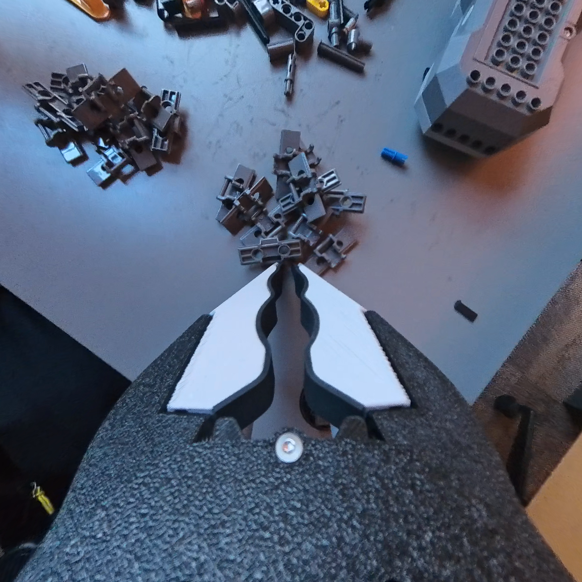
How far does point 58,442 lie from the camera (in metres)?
0.221

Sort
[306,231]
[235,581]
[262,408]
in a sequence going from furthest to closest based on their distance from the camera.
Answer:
[306,231] → [262,408] → [235,581]

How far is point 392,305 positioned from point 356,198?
0.232 feet

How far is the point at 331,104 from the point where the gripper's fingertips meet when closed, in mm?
108

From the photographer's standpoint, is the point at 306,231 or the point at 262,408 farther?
the point at 306,231

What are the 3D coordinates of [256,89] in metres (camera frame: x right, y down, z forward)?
(-0.022, -0.128, 0.155)

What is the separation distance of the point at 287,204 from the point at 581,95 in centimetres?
20.6

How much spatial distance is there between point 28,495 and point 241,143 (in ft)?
1.181

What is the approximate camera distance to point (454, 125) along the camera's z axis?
0.435 ft

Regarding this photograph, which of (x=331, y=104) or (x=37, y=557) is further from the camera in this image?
(x=331, y=104)

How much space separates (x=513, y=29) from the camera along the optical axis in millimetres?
118

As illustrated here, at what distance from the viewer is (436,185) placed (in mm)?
157

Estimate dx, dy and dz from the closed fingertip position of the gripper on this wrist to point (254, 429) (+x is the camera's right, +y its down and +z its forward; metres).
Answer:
(-0.023, 0.102, 0.002)

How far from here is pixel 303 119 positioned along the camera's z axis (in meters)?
0.155

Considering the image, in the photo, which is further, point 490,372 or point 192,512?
point 490,372

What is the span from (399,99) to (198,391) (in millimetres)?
199

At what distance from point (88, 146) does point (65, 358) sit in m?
0.186

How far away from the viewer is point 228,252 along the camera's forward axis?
0.507 ft

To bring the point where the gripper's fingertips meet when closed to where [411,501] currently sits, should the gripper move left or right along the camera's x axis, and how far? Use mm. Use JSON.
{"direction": "right", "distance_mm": 22}

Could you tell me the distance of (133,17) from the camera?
152mm

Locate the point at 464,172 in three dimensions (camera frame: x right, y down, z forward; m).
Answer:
(0.112, -0.077, 0.158)

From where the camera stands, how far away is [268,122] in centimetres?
15.5

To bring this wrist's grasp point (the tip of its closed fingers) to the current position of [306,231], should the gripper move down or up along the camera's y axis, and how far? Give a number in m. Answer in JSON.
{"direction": "up", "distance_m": 0.022}

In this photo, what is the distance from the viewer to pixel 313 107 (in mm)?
155

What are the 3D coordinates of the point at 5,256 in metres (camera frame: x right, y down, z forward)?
(-0.175, -0.021, 0.150)

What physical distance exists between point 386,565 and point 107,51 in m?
0.257

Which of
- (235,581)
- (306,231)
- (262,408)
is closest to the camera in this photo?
(235,581)
